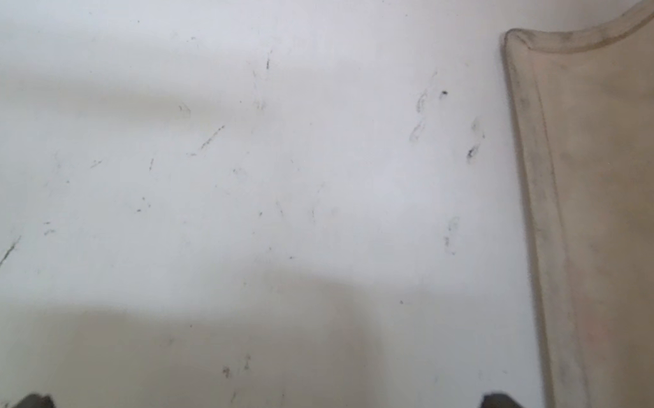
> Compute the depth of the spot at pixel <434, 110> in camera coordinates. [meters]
0.198 meters
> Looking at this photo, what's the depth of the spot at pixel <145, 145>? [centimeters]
16.0 centimeters
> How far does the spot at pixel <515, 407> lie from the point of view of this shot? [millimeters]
94 millimeters
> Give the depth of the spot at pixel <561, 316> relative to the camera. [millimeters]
165 millimeters
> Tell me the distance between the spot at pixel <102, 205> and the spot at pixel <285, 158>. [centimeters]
7.1 centimeters
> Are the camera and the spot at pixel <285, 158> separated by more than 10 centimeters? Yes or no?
yes
